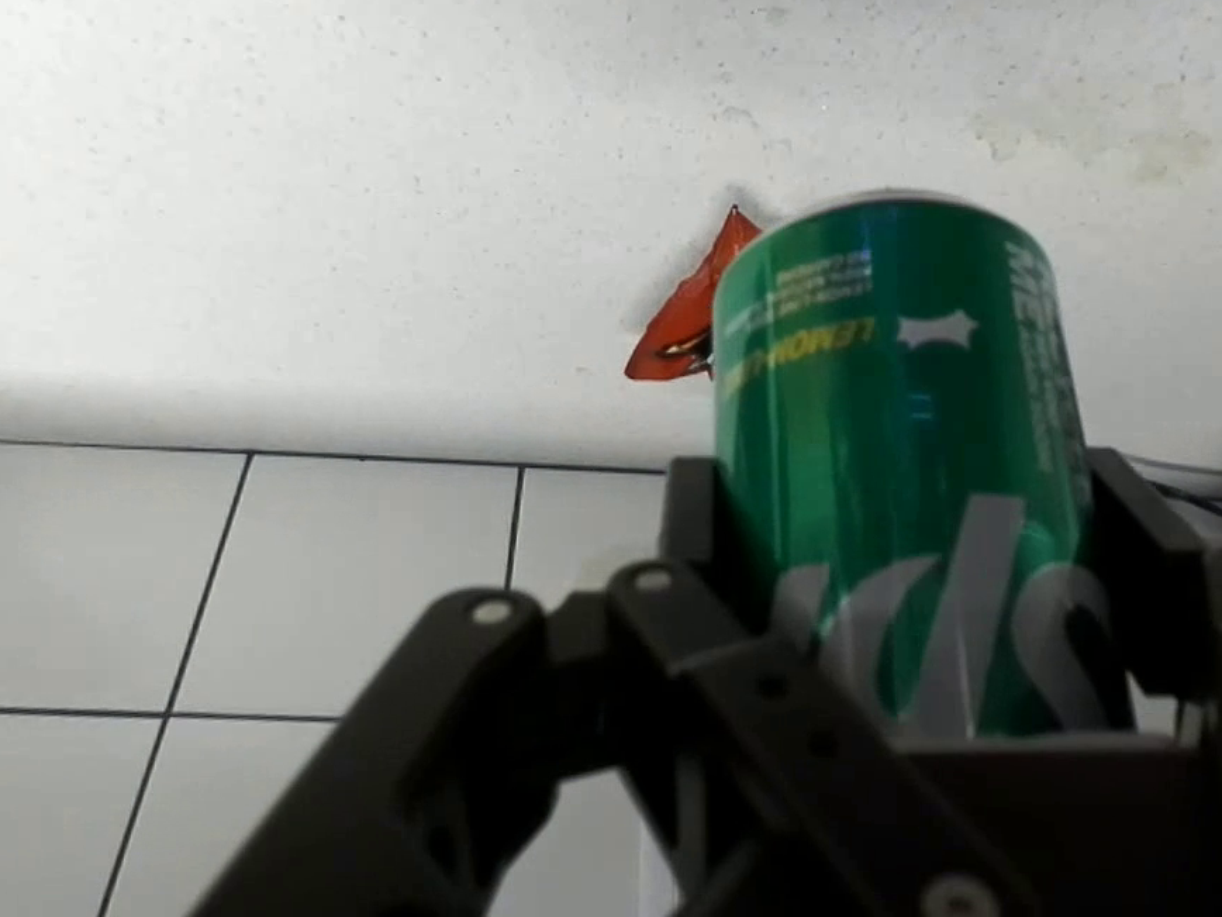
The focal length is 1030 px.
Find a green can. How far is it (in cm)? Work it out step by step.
Location: (903, 464)
Opposite edges: (730, 502), (1083, 445)
Apparent span = √((1083 − 730)² + (502 − 445)²) = 358 px
Physical span ≈ 5.1 cm
Distance = focal length × physical span / apparent span = 1030 × 5.1 / 358 = 14.7 cm
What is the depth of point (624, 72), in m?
0.523
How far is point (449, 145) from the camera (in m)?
0.558
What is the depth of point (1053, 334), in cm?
15.5
